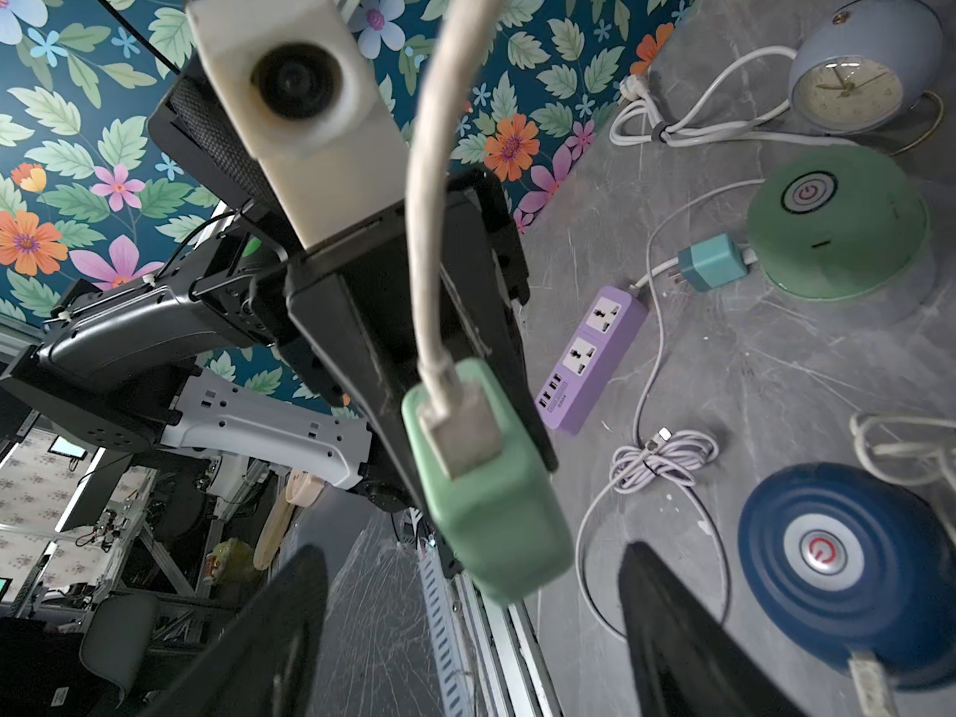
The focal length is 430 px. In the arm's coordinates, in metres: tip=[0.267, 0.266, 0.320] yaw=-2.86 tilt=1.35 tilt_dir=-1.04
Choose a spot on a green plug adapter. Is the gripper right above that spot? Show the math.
Green plug adapter: at (498, 515)
Spot straight below the gripper: (866, 701)
Error right in the picture ~ 0.018 m (as if seen from straight overhead; perspective puts the point's pixel left of the landing spot)
Error up in the picture ~ 0.003 m
Picture right, in the arm's axes = (cos(yaw), sin(yaw)) = (cos(-2.86), sin(-2.86)) = (-0.961, -0.278)
Picture up, in the arm's axes = (-sin(yaw), cos(yaw)) = (0.278, -0.961)
Move = error right * picture right + error up * picture up = 0.018 * (-0.961, -0.278) + 0.003 * (0.278, -0.961) = (-0.016, -0.008) m
Goal = tip + move = (0.267, 0.266) + (-0.016, -0.008) = (0.251, 0.258) m
Length of the move = sqrt((-0.016)**2 + (-0.008)**2) = 0.018 m
Lined up (within 0.02 m)? 0.018 < 0.02, so yes
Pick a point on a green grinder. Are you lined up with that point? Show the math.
Green grinder: at (839, 221)
Spot straight below the gripper: (866, 701)
Error right in the picture ~ 0.119 m (as if seen from straight overhead; perspective puts the point's pixel left of the landing spot)
Error up in the picture ~ 0.188 m
Picture right, in the arm's axes = (cos(yaw), sin(yaw)) = (cos(-2.86), sin(-2.86)) = (-0.961, -0.278)
Picture up, in the arm's axes = (-sin(yaw), cos(yaw)) = (0.278, -0.961)
Move = error right * picture right + error up * picture up = 0.119 * (-0.961, -0.278) + 0.188 * (0.278, -0.961) = (-0.062, -0.214) m
Goal = tip + move = (0.267, 0.266) + (-0.062, -0.214) = (0.205, 0.052) m
Length of the move = sqrt((-0.062)**2 + (-0.214)**2) = 0.223 m
Lined up (within 0.02 m)? 0.223 >= 0.02, so no
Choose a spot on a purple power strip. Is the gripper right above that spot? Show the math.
Purple power strip: at (614, 318)
Spot straight below the gripper: (866, 701)
Error right in the picture ~ -0.057 m
Error up in the picture ~ 0.297 m
Picture right, in the arm's axes = (cos(yaw), sin(yaw)) = (cos(-2.86), sin(-2.86)) = (-0.961, -0.278)
Picture up, in the arm's axes = (-sin(yaw), cos(yaw)) = (0.278, -0.961)
Move = error right * picture right + error up * picture up = -0.057 * (-0.961, -0.278) + 0.297 * (0.278, -0.961) = (0.137, -0.270) m
Goal = tip + move = (0.267, 0.266) + (0.137, -0.270) = (0.404, -0.004) m
Length of the move = sqrt(0.137**2 + (-0.270)**2) = 0.303 m
Lined up (within 0.02 m)? 0.303 >= 0.02, so no
